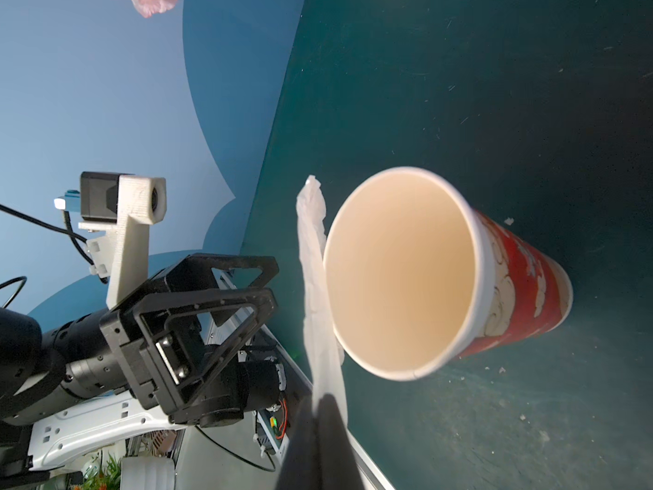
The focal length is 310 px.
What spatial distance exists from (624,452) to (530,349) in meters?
0.069

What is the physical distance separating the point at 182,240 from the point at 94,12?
398 mm

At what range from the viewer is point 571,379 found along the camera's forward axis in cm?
22.7

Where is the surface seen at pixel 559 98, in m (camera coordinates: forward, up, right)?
(0.260, 0.108, 0.184)

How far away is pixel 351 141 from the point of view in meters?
0.444

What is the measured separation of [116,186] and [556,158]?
0.325m

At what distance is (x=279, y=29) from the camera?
63.3 cm

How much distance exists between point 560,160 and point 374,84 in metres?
0.252

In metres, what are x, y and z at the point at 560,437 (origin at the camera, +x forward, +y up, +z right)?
(0.226, -0.124, 0.161)

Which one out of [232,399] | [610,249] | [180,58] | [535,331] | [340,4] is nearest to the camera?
[535,331]

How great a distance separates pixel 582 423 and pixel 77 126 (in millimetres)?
749

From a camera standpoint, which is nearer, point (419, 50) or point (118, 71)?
point (419, 50)

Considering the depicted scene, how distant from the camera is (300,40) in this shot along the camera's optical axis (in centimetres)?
61.1

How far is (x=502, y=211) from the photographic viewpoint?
0.914ft

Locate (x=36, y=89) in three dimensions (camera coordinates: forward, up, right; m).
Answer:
(0.486, 0.238, -0.476)

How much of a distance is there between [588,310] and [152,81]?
2.244 ft

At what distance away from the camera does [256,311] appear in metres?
0.202

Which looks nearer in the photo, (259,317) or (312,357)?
(312,357)

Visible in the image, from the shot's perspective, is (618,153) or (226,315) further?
(618,153)

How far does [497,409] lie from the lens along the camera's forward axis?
0.842ft

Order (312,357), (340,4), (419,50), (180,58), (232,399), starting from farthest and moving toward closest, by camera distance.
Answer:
1. (180,58)
2. (340,4)
3. (232,399)
4. (419,50)
5. (312,357)

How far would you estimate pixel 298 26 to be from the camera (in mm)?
631

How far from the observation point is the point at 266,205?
1.996 ft
